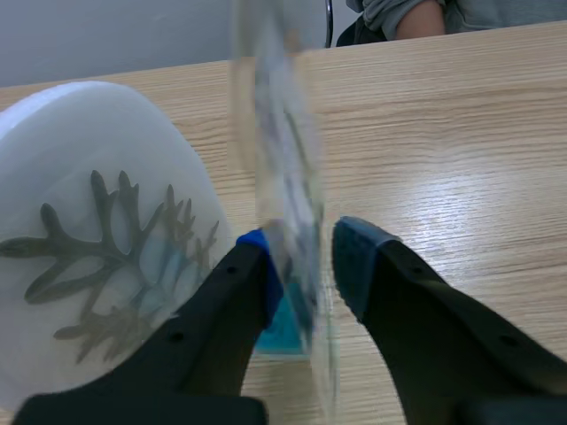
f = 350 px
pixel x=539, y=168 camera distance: 23 cm
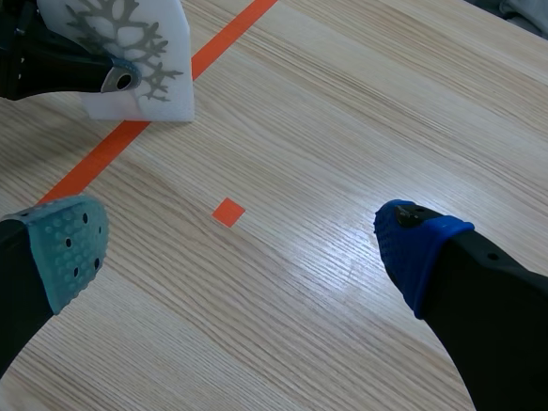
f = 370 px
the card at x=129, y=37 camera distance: 25 cm
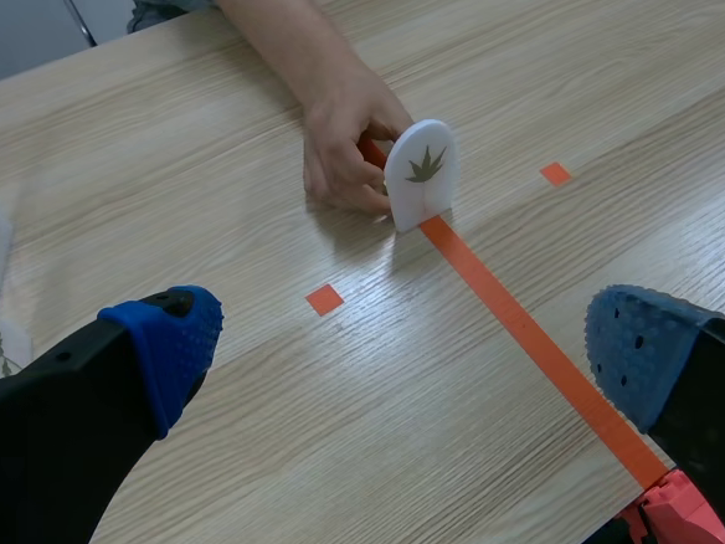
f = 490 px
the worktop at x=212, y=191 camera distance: 41 cm
